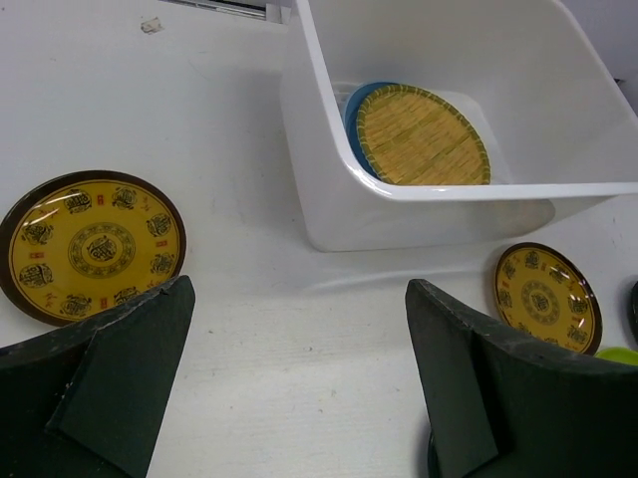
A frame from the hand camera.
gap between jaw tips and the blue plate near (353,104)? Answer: about 336 mm
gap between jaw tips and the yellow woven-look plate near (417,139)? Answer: about 359 mm
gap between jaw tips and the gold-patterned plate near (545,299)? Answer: about 435 mm
